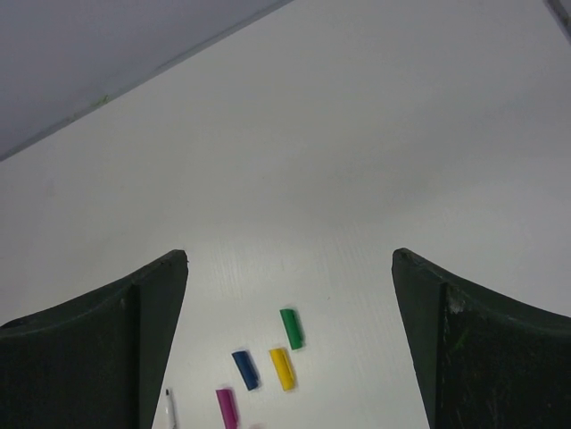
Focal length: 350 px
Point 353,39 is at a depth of 16.7 inches.
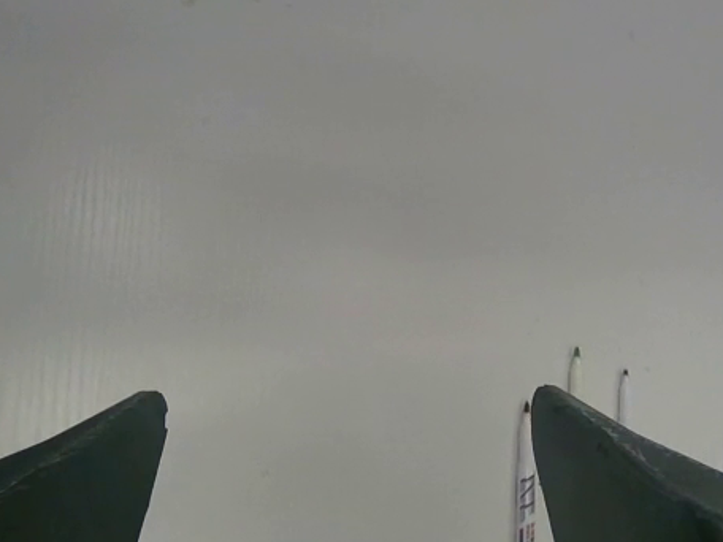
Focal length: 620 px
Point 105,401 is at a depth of 12.2 inches.
